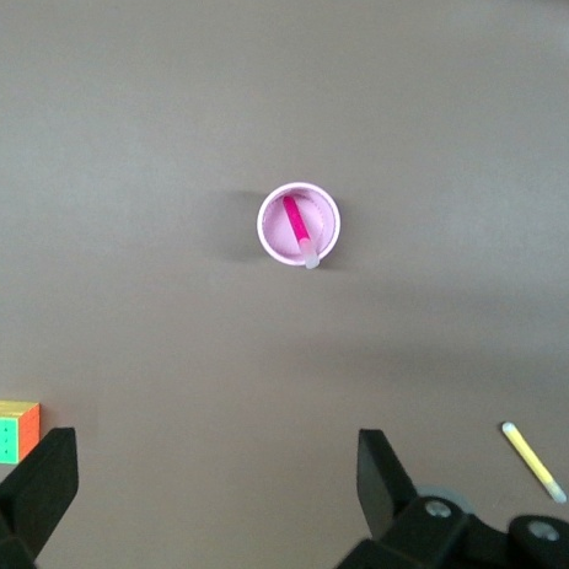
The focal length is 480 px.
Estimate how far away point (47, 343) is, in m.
0.640
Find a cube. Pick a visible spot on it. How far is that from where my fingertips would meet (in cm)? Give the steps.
Where the fingertips would meet: pixel (218, 459), depth ≈ 16.4 cm
Cube: pixel (6, 430), depth ≈ 59.5 cm
Ahead = object depth − fingertip depth = 59.5 − 16.4 = 43.1 cm
Right of the fingertips ≈ -29.4 cm
Down from the fingertips ≈ 12.9 cm
Distance = √(ahead² + right² + down²) = √(43.1² + (-29.4)² + 12.9²) = 53.7 cm
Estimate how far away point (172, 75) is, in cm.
60.0
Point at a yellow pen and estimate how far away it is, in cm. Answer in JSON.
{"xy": [533, 460], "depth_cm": 63.1}
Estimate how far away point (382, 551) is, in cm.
8.6
